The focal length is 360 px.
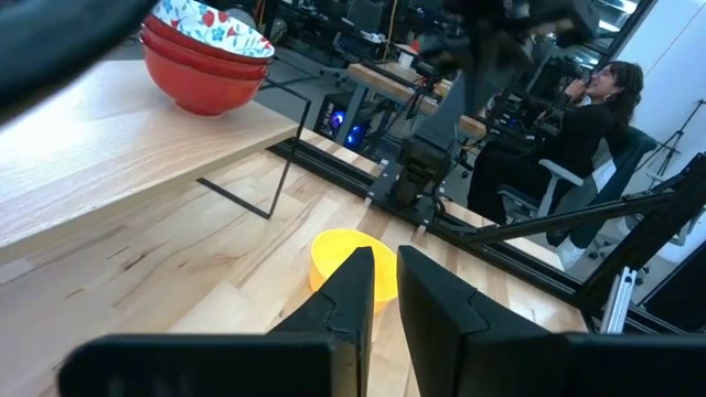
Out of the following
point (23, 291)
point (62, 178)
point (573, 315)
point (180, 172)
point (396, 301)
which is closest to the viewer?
point (62, 178)

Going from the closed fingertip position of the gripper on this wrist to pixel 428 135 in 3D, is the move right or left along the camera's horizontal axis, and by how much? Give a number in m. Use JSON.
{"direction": "right", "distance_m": 0.110}

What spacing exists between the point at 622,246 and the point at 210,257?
0.616 meters

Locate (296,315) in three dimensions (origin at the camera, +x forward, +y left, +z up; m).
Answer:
(0.064, 0.011, -0.021)

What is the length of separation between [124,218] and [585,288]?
70.5 centimetres

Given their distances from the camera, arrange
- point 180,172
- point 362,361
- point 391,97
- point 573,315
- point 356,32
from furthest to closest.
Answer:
point 356,32
point 391,97
point 573,315
point 180,172
point 362,361

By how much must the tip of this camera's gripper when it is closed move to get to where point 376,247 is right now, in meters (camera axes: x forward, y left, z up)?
(0.360, -0.018, -0.041)

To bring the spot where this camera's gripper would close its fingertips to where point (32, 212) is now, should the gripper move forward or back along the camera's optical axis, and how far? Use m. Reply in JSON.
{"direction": "forward", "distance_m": 0.075}

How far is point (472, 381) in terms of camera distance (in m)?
0.056

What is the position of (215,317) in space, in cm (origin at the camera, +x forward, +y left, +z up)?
(34.6, 13.6, -11.2)

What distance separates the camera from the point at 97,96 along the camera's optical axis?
0.307 m

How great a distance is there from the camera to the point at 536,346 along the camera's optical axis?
0.040 m

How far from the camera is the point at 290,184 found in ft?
2.006

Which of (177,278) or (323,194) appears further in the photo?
(323,194)

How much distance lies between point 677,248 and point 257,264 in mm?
3601

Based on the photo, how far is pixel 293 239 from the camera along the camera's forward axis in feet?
1.610

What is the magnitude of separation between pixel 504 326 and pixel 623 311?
64.2 cm

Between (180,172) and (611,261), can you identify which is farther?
(611,261)

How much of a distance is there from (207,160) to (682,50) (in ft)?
14.675

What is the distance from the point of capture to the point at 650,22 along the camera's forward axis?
129.54 inches

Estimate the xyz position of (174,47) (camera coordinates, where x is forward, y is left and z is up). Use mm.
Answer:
(285, 145, 124)

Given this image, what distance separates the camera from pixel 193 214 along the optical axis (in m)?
0.457

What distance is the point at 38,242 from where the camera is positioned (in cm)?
17.8

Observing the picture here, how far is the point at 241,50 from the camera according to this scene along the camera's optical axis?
0.370 metres

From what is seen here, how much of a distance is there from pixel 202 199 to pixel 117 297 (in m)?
0.189

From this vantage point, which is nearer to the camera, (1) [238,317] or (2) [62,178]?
(2) [62,178]

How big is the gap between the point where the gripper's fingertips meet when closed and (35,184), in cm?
21.4
